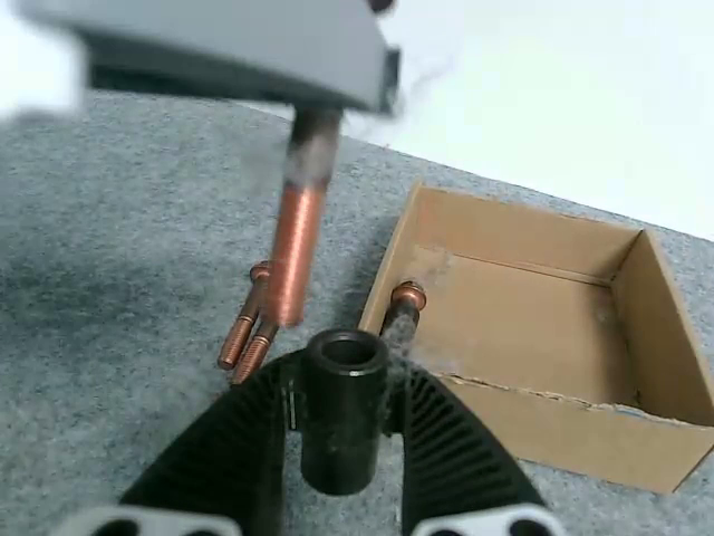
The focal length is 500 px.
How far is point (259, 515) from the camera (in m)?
0.08
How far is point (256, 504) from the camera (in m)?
0.08
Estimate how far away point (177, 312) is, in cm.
28.6
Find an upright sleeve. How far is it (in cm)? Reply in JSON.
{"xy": [344, 413], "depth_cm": 10.8}
